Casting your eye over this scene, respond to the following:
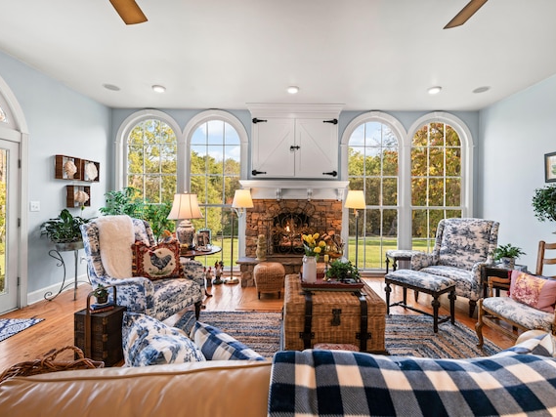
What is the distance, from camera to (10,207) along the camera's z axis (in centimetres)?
322

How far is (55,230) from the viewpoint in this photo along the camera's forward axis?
3.52m

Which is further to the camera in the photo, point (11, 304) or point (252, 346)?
point (11, 304)

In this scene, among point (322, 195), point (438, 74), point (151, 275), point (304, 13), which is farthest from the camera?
point (322, 195)

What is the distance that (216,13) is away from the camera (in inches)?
91.2

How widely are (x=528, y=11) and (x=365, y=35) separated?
1264mm

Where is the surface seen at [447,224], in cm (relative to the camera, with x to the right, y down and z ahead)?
(220, 20, 349)

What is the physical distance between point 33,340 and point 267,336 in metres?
2.06

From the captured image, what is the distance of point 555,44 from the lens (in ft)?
8.53

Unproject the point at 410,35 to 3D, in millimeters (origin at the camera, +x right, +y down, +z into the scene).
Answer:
(1239, -1606, 2512)

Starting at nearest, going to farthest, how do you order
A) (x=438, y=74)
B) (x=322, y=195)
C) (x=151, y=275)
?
(x=151, y=275), (x=438, y=74), (x=322, y=195)

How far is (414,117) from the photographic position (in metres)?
4.60

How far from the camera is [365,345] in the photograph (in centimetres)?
202

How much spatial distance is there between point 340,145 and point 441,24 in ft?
7.80

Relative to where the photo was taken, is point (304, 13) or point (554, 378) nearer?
point (554, 378)

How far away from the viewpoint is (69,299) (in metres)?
3.62

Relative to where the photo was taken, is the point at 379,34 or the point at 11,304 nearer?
the point at 379,34

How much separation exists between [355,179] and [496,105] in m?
2.40

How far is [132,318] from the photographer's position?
1054mm

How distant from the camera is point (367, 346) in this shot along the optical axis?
6.69 feet

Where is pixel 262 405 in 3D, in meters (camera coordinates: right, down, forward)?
(-0.03, 0.38, 0.53)

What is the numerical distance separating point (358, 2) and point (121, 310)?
300 cm

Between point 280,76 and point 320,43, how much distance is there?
842 mm
